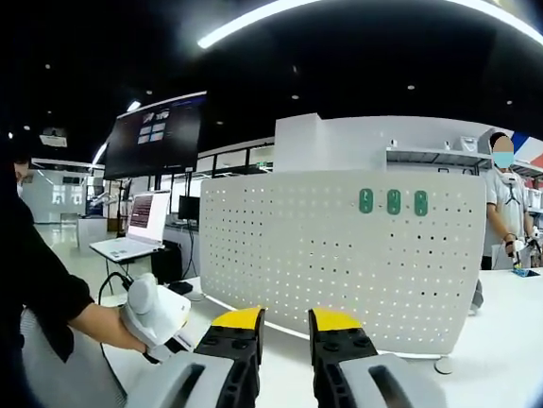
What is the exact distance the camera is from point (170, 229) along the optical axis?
2.642 metres

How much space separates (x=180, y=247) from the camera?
2516mm

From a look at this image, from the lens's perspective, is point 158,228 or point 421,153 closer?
point 158,228

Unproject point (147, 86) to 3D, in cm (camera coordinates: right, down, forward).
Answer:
(-192.1, -183.2, 225.7)

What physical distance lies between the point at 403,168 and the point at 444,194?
246.8 cm

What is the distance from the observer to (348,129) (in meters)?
2.745

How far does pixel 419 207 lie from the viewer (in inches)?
10.85

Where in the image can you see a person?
[504,210]

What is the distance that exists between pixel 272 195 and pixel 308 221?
102 millimetres

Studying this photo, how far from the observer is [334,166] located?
111.00 inches

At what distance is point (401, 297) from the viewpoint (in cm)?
27.8

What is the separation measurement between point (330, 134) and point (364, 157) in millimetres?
645

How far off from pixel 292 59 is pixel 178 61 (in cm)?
145.5

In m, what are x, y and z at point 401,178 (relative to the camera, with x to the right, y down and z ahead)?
(0.227, -0.047, 0.296)

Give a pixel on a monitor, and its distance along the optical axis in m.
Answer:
(154, 133), 0.734 m

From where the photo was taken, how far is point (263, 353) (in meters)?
0.319

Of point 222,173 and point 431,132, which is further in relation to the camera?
point 222,173

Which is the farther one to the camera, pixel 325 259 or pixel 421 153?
pixel 421 153

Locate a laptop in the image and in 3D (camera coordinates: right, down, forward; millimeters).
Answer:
(144, 224), at (-598, 87, 806)

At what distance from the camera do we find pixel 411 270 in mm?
275

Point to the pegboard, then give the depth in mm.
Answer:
[347,257], 344 mm
